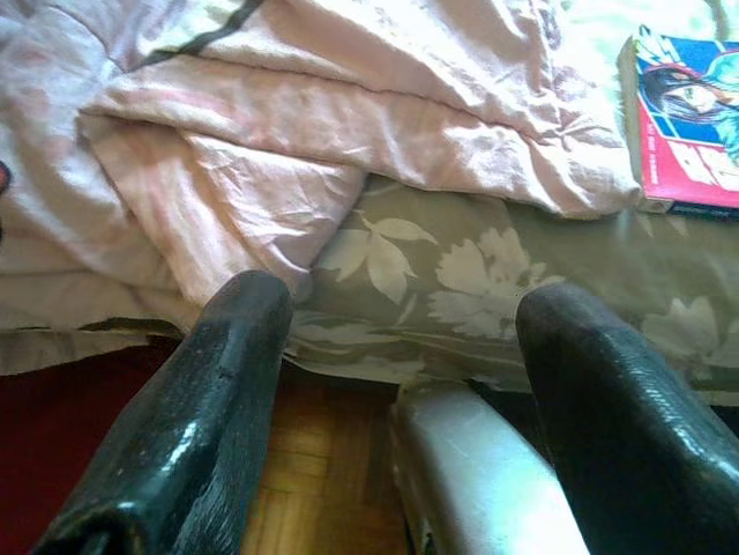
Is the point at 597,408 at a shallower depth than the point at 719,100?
Yes.
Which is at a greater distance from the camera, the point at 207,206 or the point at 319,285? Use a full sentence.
Comparing the point at 207,206 with the point at 319,285, the object at greater depth is the point at 319,285.
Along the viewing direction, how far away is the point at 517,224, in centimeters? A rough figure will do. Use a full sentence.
Seen from the camera, the point at 517,224 lies at a depth of 30 cm.
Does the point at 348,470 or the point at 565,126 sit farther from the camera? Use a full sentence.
Between the point at 565,126 and the point at 348,470, the one that lies farther from the camera is the point at 348,470.
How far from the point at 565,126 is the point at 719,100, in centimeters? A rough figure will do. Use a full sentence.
The vector from the point at 719,100 to the point at 565,126 has a length of 12 cm.
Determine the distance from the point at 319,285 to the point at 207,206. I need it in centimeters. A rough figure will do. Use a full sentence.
The vector from the point at 319,285 to the point at 207,206 has a length of 9 cm.
